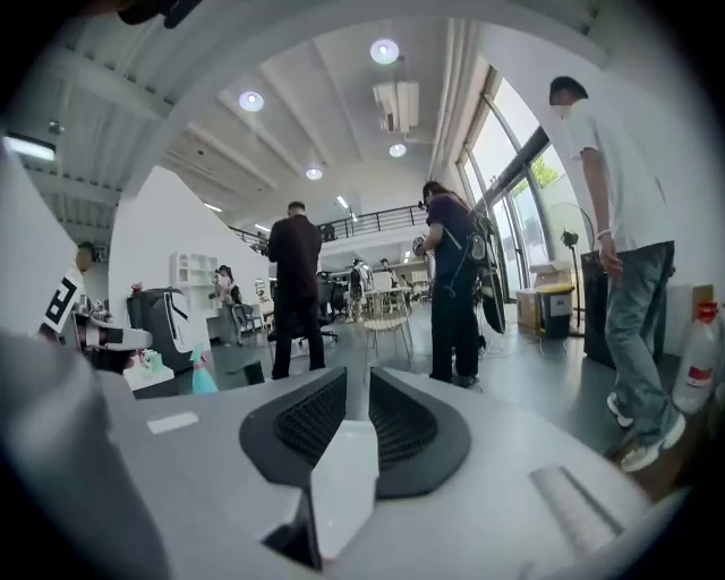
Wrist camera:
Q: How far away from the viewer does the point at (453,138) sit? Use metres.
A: 3.30 metres
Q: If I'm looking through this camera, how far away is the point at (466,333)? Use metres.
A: 1.10 metres
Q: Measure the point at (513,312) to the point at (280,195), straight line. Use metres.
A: 8.50 metres
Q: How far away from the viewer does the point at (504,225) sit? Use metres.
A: 2.98 metres
